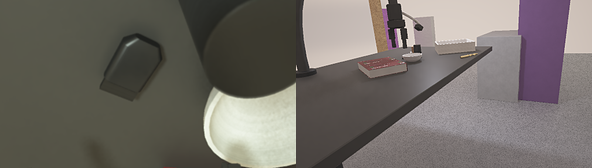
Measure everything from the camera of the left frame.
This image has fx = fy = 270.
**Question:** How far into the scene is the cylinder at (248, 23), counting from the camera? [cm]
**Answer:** 8.0 centimetres

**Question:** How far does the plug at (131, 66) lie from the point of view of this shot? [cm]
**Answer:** 15.8 centimetres

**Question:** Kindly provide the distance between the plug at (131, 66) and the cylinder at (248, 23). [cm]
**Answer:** 8.8 centimetres

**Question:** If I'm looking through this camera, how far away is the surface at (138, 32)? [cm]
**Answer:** 15.8 centimetres

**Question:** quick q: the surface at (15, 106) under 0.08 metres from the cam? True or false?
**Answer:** False

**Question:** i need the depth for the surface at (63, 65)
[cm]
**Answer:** 16.9 centimetres

